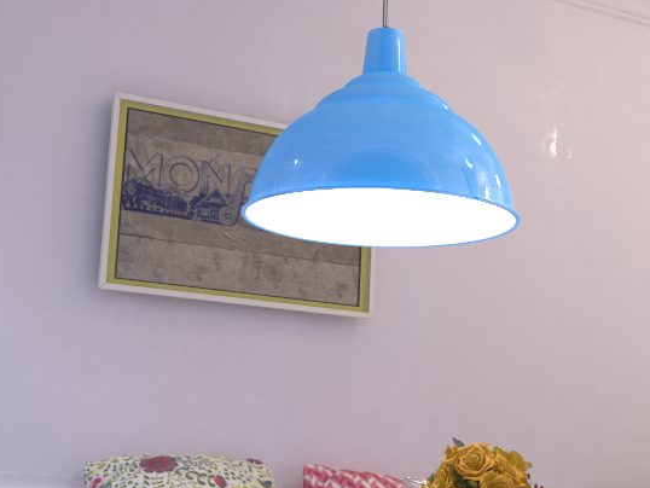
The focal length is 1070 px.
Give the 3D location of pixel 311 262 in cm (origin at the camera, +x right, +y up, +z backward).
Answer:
(-5, -6, -361)

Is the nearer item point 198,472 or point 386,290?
point 198,472

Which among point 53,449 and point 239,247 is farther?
point 239,247

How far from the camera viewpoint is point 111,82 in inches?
135

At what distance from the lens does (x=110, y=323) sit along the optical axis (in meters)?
3.32

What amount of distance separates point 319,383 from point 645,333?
59.1 inches

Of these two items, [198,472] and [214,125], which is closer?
[198,472]

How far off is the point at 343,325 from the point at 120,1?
4.32 ft

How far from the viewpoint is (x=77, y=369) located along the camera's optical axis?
10.7ft

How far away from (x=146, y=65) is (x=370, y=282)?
1.05 meters

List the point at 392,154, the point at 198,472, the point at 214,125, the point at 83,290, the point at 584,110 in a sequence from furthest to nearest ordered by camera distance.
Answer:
the point at 584,110 > the point at 214,125 > the point at 83,290 > the point at 198,472 > the point at 392,154

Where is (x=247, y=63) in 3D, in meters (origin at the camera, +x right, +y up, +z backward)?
(-0.27, 0.62, -3.68)

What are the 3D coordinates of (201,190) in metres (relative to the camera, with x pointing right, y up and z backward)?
(-0.40, 0.17, -3.46)

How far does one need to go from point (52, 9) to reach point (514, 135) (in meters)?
1.81

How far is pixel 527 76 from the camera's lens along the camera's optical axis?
426 cm

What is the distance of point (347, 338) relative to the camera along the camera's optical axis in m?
3.71

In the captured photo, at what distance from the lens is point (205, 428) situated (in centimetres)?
342

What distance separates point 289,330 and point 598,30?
6.29 ft

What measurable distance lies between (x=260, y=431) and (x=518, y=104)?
1.67 meters

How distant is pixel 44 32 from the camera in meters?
3.36

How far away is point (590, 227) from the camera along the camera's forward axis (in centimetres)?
430

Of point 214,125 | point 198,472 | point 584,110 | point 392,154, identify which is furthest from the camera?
point 584,110

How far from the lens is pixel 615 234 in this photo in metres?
4.36
